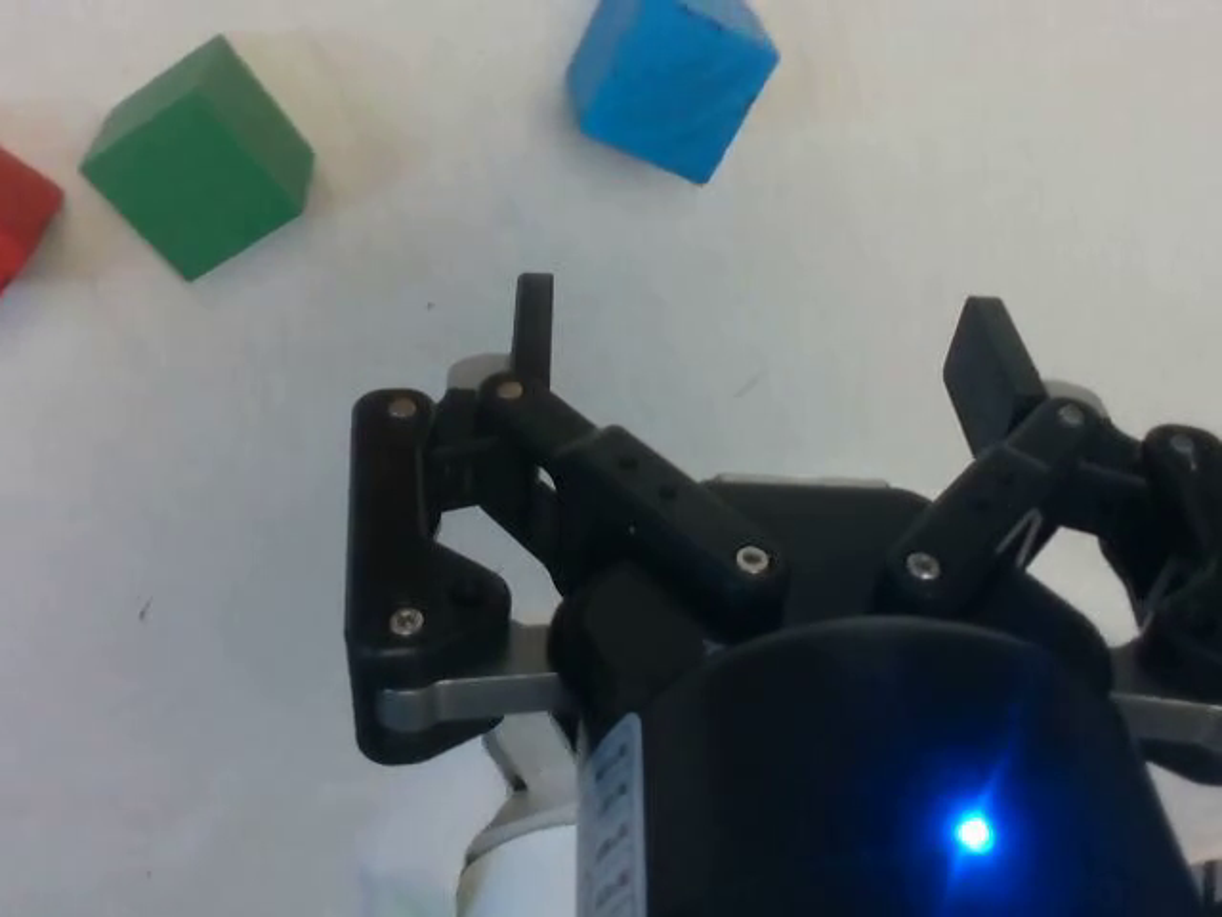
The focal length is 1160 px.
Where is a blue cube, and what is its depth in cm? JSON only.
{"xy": [671, 77], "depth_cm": 36.6}
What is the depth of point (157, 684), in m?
0.581
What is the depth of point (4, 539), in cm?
51.4
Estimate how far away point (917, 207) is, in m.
0.464
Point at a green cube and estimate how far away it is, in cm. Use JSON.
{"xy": [197, 157], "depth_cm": 36.7}
